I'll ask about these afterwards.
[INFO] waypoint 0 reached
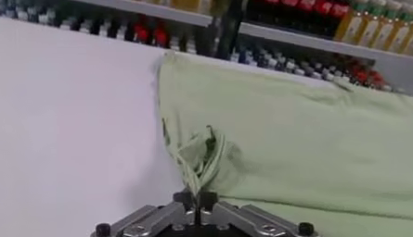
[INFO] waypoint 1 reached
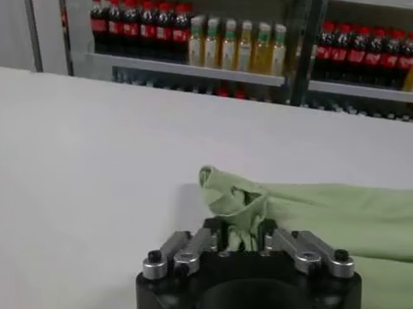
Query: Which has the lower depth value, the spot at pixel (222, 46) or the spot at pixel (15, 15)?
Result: spot at pixel (222, 46)
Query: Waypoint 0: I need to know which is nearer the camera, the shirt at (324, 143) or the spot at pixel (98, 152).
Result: spot at pixel (98, 152)
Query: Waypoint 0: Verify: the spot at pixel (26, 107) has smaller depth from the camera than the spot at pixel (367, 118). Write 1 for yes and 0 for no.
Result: 1
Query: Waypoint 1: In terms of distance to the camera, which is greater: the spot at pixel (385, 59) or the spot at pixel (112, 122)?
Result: spot at pixel (385, 59)
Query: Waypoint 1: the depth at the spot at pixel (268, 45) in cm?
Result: 121.4
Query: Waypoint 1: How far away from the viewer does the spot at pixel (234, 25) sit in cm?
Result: 120.7
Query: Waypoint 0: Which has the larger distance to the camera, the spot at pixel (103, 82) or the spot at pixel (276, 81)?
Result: spot at pixel (276, 81)
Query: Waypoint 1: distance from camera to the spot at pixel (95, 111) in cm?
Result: 45.4
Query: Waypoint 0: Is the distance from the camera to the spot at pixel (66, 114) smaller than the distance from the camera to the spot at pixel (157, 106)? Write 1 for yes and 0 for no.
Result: 1
